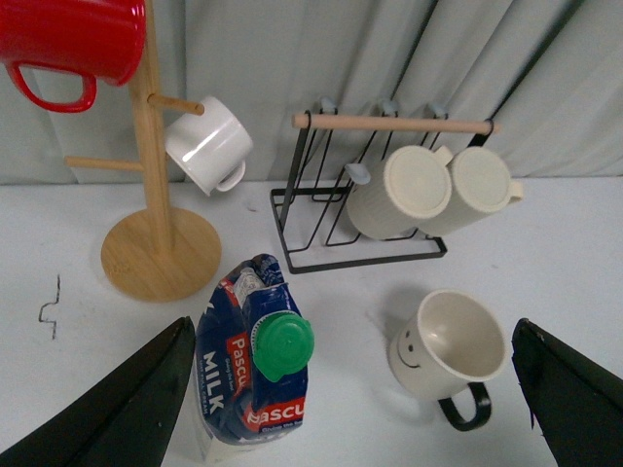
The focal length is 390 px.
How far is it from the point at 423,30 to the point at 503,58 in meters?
0.104

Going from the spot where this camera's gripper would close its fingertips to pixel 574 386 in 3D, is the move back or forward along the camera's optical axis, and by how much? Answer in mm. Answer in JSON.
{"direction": "back", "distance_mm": 24}

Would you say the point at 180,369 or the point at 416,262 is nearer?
the point at 180,369

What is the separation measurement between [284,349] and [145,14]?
20.7cm

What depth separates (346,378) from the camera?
0.407 meters

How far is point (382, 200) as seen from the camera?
38.1 cm

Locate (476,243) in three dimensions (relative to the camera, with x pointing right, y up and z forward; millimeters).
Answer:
(247, -6, 582)

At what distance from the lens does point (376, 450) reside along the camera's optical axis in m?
0.371

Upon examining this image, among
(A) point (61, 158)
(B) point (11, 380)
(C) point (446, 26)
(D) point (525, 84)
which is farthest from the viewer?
(D) point (525, 84)

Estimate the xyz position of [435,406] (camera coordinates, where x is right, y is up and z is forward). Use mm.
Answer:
(131, -177, 410)

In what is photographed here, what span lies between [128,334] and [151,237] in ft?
0.332

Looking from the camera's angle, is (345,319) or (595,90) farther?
(595,90)

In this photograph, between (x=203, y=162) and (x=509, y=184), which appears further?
(x=509, y=184)

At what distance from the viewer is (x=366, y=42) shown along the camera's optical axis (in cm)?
38.0

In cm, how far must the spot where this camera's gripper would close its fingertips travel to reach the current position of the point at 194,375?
21.7

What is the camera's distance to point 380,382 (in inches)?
16.22

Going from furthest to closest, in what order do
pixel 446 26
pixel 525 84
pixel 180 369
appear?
pixel 525 84 > pixel 446 26 > pixel 180 369

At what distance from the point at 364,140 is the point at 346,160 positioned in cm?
4.5

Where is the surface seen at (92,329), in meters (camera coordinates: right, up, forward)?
(-0.217, -0.089, 0.381)

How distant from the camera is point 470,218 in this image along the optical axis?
16.54 inches

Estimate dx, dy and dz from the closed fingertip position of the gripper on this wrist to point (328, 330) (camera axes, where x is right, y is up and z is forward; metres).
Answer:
(0.010, -0.081, 0.336)

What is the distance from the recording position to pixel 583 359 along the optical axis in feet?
0.267

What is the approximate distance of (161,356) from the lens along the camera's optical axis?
0.081m

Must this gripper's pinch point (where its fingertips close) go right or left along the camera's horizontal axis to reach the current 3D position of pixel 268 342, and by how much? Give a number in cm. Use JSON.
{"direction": "left", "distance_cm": 3.1}

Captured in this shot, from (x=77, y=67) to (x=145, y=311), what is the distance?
25.3 cm

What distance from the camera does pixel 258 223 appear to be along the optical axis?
1.665 ft

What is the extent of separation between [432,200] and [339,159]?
0.592 ft
